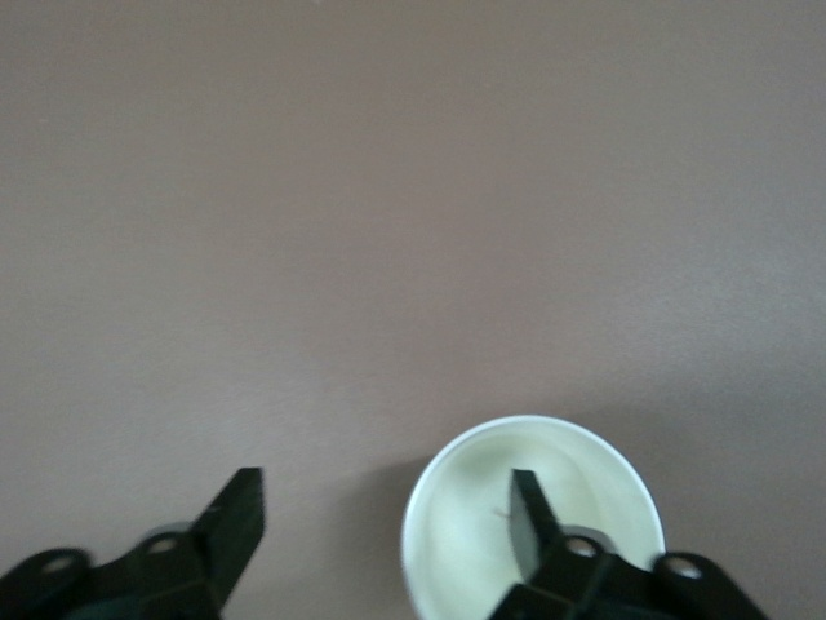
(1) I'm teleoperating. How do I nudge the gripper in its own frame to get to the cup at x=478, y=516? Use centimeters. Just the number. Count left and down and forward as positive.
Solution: (-3.7, 3.1, 5.4)
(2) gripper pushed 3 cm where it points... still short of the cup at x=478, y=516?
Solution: yes
